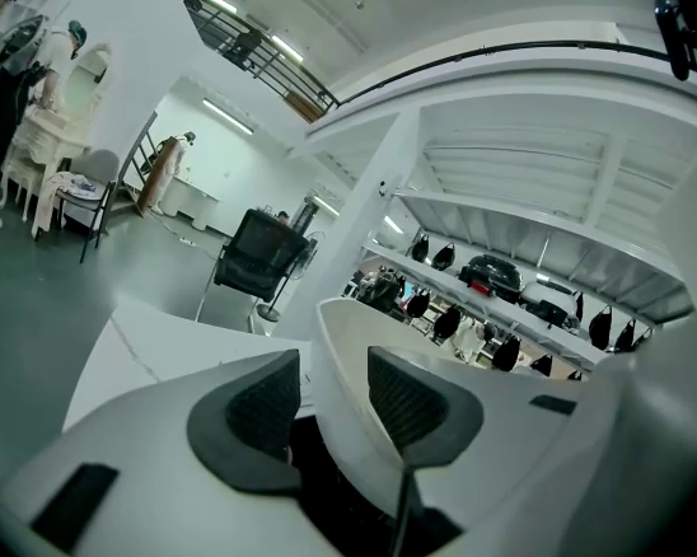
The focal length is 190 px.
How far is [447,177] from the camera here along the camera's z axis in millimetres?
2285

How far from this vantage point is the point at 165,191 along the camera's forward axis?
2.421 m

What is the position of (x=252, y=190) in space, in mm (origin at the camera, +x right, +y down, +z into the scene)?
(-2114, -1943, 3666)

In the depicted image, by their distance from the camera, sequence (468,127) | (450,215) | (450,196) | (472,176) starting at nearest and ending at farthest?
(450,196), (450,215), (468,127), (472,176)

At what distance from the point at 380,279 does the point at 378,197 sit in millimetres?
670

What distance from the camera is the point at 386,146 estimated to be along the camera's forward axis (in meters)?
1.301

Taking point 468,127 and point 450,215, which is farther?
point 468,127

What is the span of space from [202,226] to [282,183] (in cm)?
205.1

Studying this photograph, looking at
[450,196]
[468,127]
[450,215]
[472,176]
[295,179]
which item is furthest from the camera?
[295,179]

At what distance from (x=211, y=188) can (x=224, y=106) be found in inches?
68.26

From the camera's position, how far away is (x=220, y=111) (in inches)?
93.13

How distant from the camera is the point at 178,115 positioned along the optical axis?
207.4cm

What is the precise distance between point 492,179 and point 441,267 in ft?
4.674

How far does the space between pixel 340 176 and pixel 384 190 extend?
2942mm

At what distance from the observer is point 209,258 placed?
2364mm

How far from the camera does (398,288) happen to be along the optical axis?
5.138ft

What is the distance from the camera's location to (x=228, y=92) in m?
2.025

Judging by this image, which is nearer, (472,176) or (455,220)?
(455,220)

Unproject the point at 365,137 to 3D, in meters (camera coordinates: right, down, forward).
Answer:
(0.235, -1.677, 1.962)

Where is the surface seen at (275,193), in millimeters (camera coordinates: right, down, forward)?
(-1689, -1960, 4001)

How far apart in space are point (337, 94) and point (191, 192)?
4.293 metres

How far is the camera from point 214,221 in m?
3.430

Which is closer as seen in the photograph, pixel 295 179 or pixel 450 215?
pixel 450 215
